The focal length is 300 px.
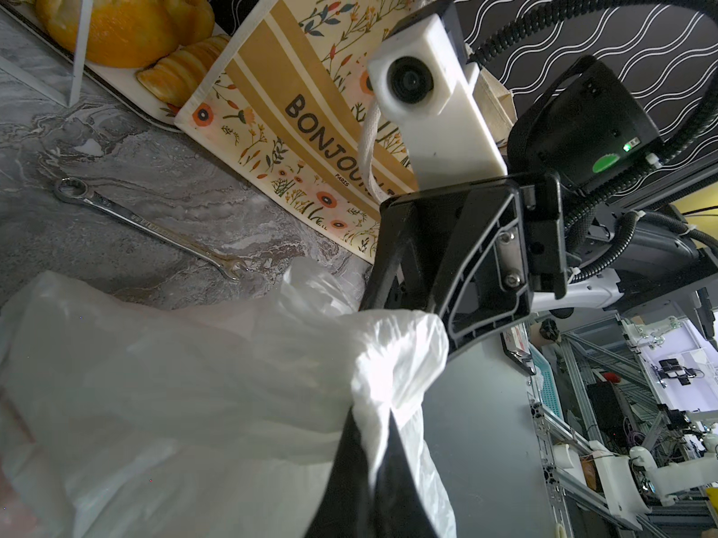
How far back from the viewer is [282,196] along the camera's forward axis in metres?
0.447

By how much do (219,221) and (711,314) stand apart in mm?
792

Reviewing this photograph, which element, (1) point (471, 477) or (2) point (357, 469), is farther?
(1) point (471, 477)

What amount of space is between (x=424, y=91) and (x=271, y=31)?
254 millimetres

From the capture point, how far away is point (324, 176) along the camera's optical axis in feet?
1.300

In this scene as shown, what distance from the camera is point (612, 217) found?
11.06 inches

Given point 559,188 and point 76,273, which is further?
point 76,273

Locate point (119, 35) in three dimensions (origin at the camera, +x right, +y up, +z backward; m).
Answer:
(-0.259, 0.237, -0.328)

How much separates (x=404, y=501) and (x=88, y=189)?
36.1cm

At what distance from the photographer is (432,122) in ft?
0.470

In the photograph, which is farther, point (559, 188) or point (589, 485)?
point (589, 485)

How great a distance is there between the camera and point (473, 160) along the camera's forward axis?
0.495ft

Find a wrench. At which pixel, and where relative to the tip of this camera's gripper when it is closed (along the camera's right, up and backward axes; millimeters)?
[138,219], offset (-224, 93, -215)

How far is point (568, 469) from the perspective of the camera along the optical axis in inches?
27.94

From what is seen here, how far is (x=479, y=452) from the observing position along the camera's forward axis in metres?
0.528

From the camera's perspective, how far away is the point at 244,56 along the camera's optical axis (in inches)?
12.50

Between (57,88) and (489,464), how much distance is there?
2.486 feet

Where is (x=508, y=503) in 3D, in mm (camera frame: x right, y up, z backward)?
(257, -373, -523)
